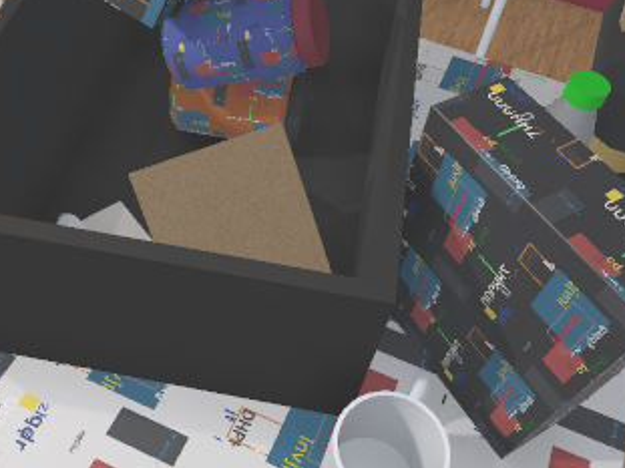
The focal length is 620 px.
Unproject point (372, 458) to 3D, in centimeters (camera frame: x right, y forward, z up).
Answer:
(4.3, 44.4, -16.3)

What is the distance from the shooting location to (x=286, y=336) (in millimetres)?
377

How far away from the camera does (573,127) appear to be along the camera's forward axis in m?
0.499

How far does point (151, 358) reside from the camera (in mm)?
434

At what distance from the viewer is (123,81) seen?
2.168 ft

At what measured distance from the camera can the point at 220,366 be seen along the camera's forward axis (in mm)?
427

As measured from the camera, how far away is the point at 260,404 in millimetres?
464

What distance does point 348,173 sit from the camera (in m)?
0.611

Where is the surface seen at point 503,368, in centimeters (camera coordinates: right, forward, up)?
(12.5, 41.1, -8.9)

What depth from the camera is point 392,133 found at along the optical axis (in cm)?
40.7

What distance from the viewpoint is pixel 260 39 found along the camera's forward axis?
490 mm

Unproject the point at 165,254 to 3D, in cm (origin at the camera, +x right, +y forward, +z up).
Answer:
(-8.0, 33.5, -1.1)
